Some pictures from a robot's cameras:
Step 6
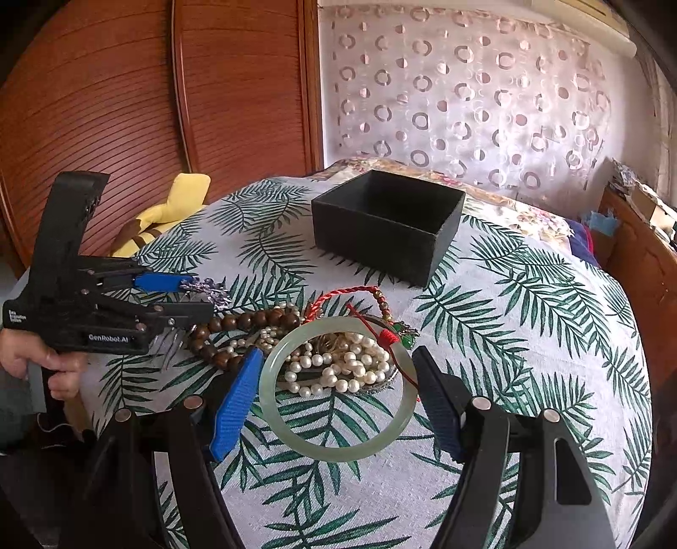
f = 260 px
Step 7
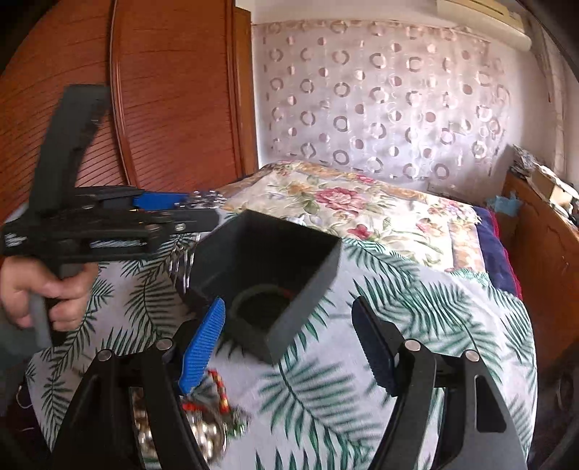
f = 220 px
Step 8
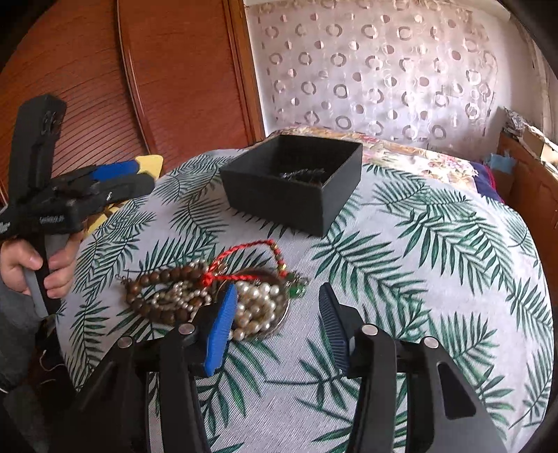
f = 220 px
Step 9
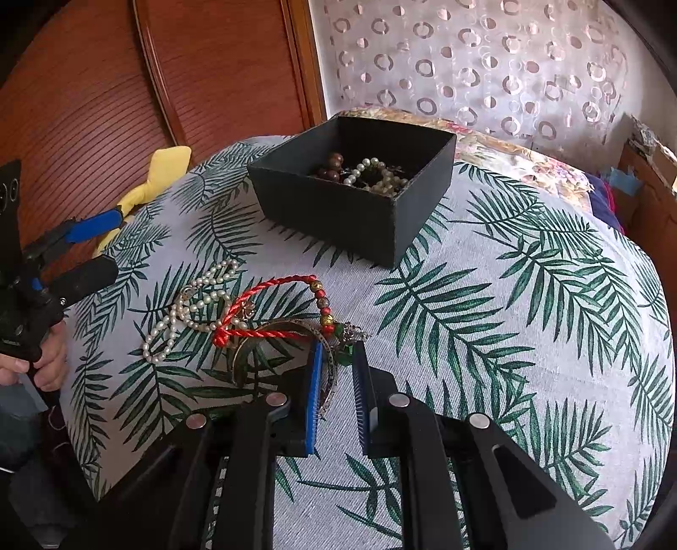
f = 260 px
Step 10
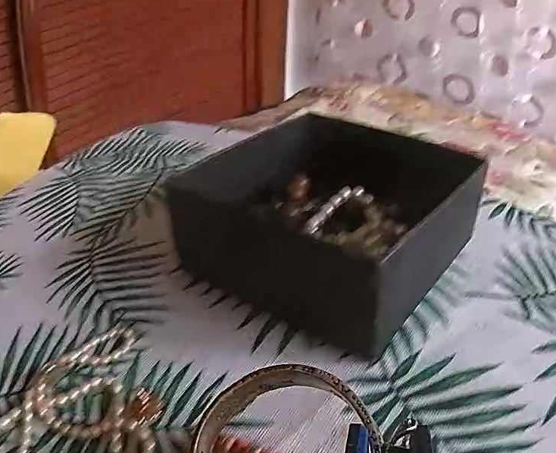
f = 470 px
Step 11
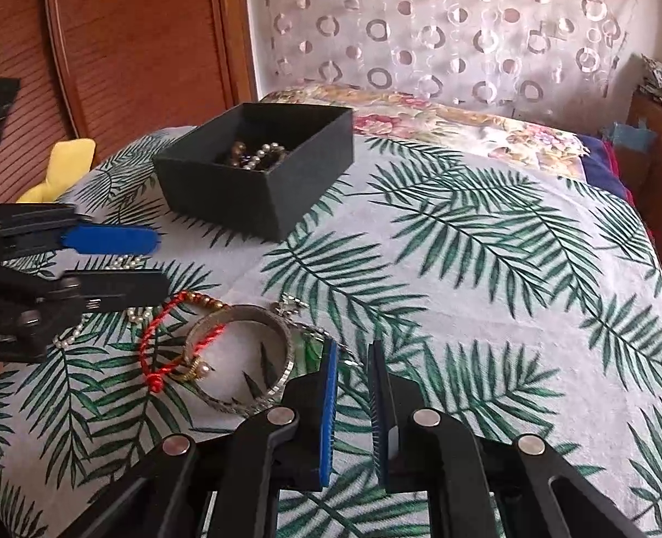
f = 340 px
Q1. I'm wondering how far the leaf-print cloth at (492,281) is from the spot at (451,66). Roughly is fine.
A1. Measured point to point, the spot at (451,66) and the leaf-print cloth at (492,281) are 77 inches apart.

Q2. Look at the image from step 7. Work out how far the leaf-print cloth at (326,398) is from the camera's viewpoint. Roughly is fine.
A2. From the lens, the leaf-print cloth at (326,398) is about 6 inches away.

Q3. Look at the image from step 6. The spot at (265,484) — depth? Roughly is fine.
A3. The z-distance from the camera to the spot at (265,484) is 4 inches.

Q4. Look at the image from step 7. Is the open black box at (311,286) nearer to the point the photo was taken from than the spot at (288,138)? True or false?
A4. True

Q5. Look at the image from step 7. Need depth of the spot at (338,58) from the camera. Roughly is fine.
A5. The spot at (338,58) is at a depth of 54 inches.

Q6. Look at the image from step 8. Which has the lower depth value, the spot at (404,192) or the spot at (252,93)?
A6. Weighing the spot at (404,192) against the spot at (252,93) for camera distance, the nearer is the spot at (404,192).

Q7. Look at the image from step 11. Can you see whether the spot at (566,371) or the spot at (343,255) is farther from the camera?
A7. Of the spot at (566,371) and the spot at (343,255), the one sitting further away is the spot at (343,255).

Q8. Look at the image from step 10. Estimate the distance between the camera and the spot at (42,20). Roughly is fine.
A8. The spot at (42,20) is at a depth of 31 inches.

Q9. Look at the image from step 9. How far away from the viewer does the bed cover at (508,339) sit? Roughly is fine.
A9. From where the picture was taken, the bed cover at (508,339) is about 5 inches away.

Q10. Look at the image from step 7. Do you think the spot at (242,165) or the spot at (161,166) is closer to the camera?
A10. Checking the spot at (242,165) against the spot at (161,166), the one with less depth is the spot at (161,166).

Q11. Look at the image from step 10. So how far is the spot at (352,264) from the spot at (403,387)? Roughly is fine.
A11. The vector from the spot at (352,264) to the spot at (403,387) has a length of 2 inches.

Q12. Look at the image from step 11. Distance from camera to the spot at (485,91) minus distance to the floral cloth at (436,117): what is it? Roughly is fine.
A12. The depth of the spot at (485,91) exceeds that of the floral cloth at (436,117) by 20 inches.

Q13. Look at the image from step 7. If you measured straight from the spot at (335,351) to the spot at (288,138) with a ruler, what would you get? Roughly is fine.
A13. The estimated distance from the spot at (288,138) to the spot at (335,351) is 86 inches.

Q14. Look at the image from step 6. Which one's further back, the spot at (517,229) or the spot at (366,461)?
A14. From the camera's viewpoint, the farther of the spot at (517,229) and the spot at (366,461) is the spot at (517,229).

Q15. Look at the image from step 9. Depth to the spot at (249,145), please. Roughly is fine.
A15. The camera is separated from the spot at (249,145) by 15 inches.

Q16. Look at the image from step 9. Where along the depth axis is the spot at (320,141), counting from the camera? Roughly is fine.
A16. From where the picture was taken, the spot at (320,141) is about 9 inches away.

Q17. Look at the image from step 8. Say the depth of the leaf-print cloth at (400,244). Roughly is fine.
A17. The distance from the camera to the leaf-print cloth at (400,244) is 7 inches.

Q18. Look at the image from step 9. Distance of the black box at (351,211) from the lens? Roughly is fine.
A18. The depth of the black box at (351,211) is 6 inches.

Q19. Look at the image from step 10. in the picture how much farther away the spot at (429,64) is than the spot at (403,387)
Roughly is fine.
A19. Seen from the camera, the spot at (429,64) lies further off than the spot at (403,387) by about 71 inches.

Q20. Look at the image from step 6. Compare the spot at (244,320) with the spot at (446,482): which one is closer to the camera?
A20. Depth-wise, of the spot at (244,320) and the spot at (446,482), the nearer is the spot at (446,482).

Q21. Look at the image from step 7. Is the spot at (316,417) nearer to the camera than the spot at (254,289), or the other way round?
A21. Between the spot at (254,289) and the spot at (316,417), the one closer to the camera is the spot at (316,417).

